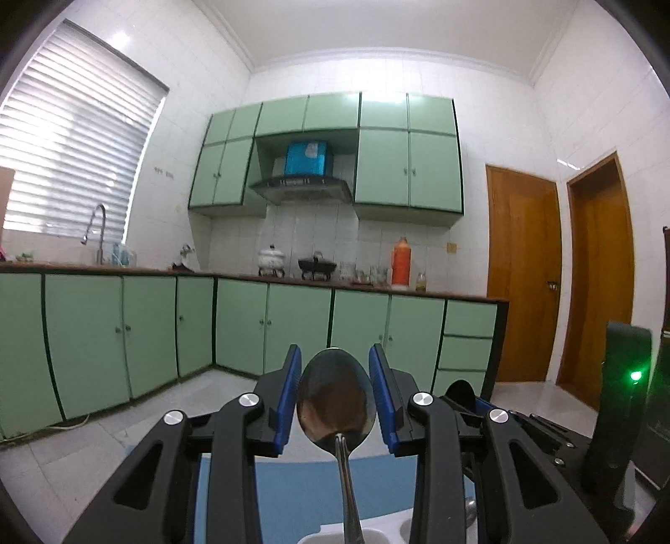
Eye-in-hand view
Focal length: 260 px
**What's the depth to pixel column 325, row 82 (feet)? A rough figure will do.**
Maybe 7 ft.

**Say the depth of pixel column 351, row 98. Give it in feet. A rough figure will do.**
That's 6 ft.

**What's the straight distance from the silver spoon at column 335, row 410 over to pixel column 325, row 82 (feet)? A rough figure will do.**
It comes to 10 ft.

**Compute the norm of the vector from pixel column 233, row 301 to pixel column 516, row 385. Give it in feet. A rough figure will do.**
Best guess: 8 ft.

**How far is pixel column 245, row 339 to pixel column 338, row 130 (feet)? A rough figure will do.**
Approximately 6 ft.

